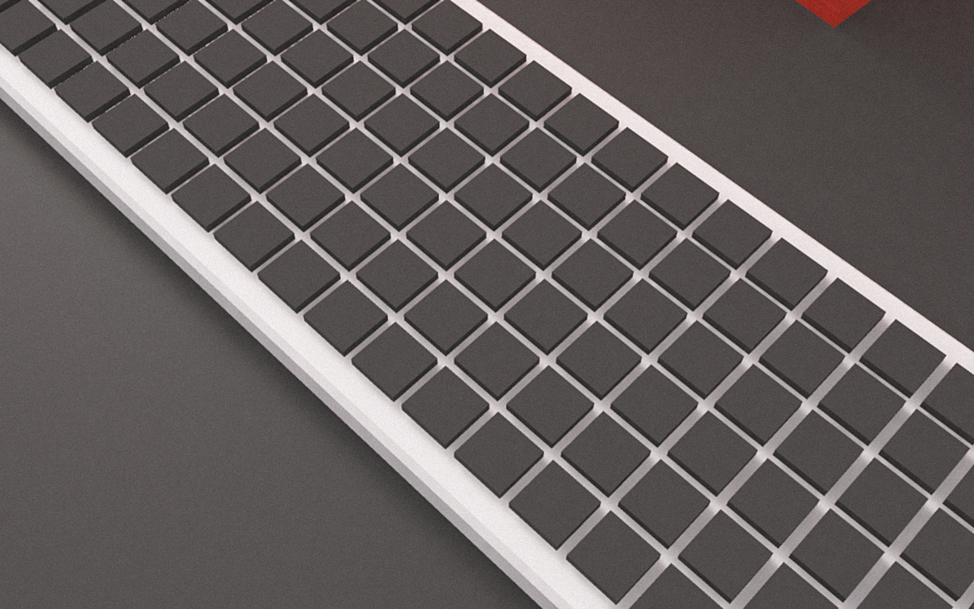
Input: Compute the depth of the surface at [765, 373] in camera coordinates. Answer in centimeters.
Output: 30.5 cm
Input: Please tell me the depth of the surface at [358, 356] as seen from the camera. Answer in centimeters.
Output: 30.6 cm
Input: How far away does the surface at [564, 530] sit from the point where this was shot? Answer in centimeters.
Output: 28.1 cm
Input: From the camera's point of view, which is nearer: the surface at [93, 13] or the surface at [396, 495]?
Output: the surface at [396, 495]
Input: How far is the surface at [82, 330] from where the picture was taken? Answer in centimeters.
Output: 32.8 cm
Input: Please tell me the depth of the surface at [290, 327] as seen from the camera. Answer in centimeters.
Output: 31.3 cm
